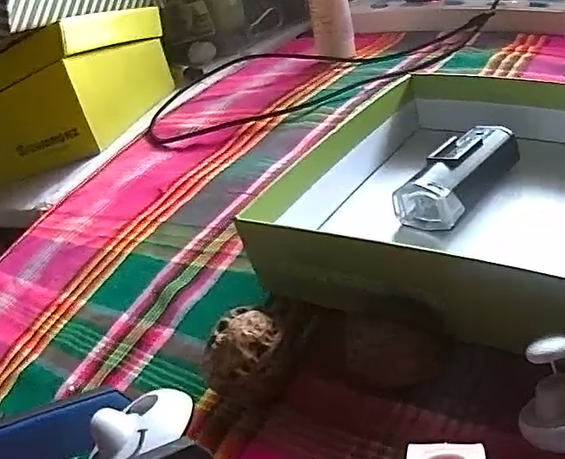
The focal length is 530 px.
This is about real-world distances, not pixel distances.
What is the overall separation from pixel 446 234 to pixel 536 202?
4.4cm

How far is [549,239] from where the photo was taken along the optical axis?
18.6 centimetres

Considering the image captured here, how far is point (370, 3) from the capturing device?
0.55 meters

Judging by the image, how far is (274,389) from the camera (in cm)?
16.5

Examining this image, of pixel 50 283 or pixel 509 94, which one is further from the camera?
pixel 50 283

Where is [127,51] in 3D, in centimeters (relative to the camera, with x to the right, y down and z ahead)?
(-15.9, -17.8, 49.1)

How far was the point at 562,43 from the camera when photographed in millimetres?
389

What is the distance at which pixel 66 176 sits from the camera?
1.468 ft

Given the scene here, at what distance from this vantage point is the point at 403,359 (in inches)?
5.61

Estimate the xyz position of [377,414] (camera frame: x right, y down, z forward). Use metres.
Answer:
(0.028, 0.055, 0.149)

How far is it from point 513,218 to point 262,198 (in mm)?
101

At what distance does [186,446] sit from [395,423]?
0.06 metres

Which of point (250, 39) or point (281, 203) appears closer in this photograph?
point (281, 203)

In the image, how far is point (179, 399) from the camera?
0.470 feet

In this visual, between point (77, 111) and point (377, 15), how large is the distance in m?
0.30

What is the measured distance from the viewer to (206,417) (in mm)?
171

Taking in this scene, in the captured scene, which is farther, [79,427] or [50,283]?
[50,283]
